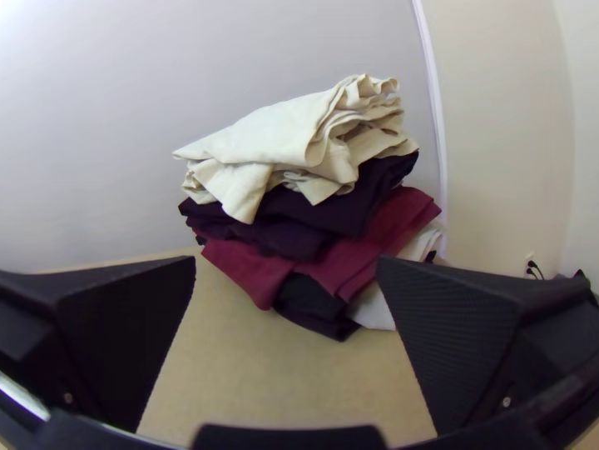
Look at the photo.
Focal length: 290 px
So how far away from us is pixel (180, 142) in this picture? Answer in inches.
Roughly 21.7 in from the viewpoint.

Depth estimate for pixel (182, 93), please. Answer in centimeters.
Estimated at 51.9 cm.

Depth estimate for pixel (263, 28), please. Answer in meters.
Its depth is about 0.506 m.

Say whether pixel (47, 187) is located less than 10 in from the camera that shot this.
no

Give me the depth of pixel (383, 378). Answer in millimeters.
Roughly 209 mm.

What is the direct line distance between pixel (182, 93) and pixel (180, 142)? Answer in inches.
Best guess: 4.1 in.

